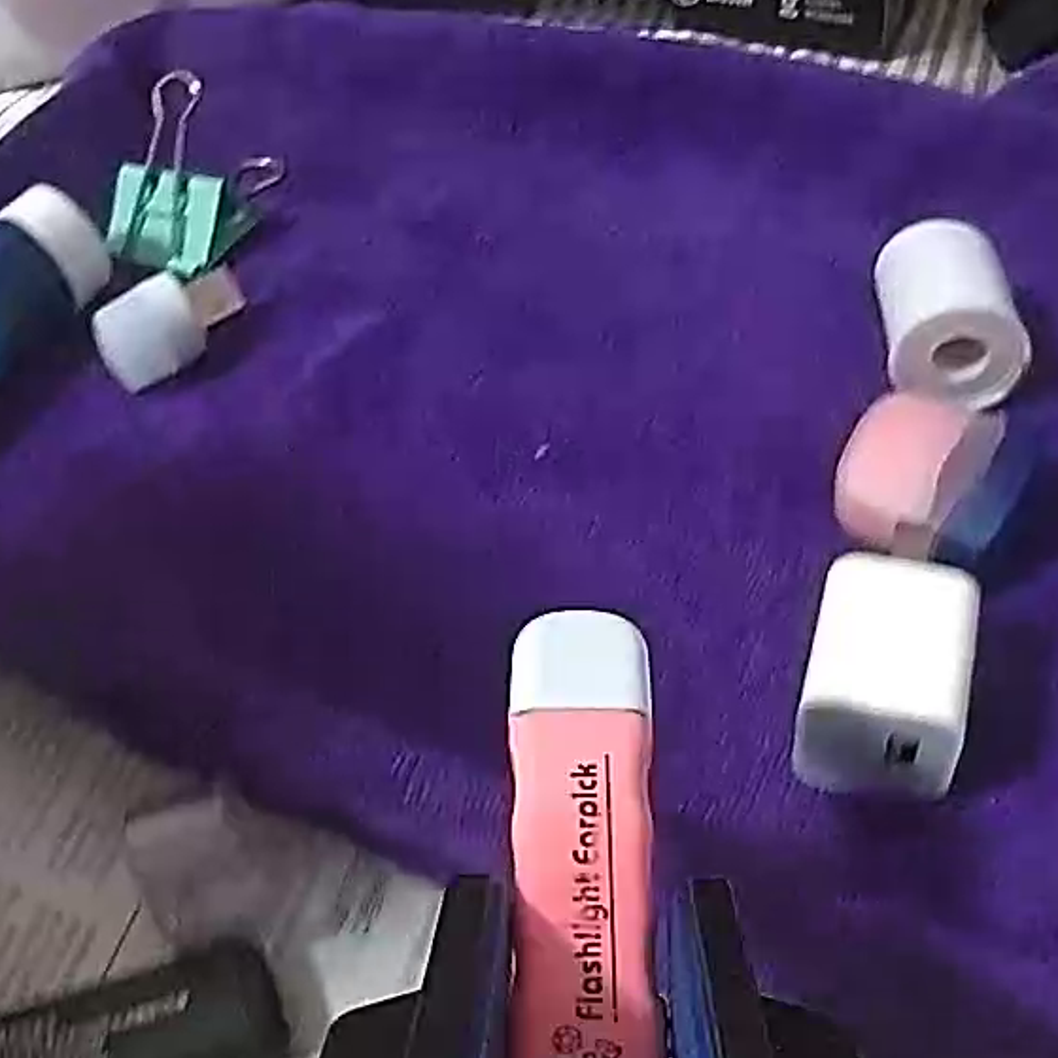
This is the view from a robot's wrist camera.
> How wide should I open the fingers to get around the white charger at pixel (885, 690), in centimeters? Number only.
2.5
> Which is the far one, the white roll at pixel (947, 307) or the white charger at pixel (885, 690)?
white roll
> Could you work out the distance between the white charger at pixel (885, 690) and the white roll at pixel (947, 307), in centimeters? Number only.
9.0
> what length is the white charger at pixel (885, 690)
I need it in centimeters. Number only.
3.7
